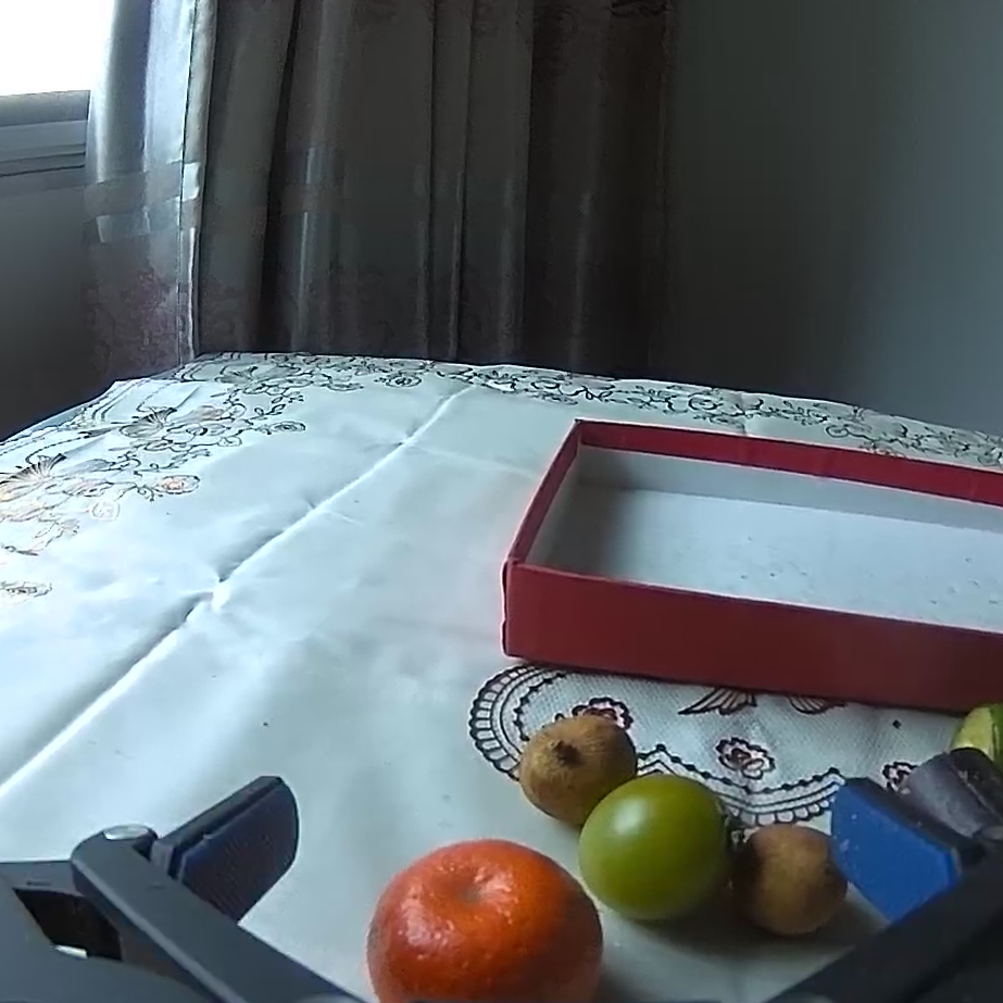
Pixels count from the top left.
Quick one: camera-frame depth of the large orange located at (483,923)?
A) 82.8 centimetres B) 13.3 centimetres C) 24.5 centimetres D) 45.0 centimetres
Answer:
B
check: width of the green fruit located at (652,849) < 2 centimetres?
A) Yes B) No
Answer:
B
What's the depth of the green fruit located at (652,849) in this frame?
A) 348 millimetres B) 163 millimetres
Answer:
B
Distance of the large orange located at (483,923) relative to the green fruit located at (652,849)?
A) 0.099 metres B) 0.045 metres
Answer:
B
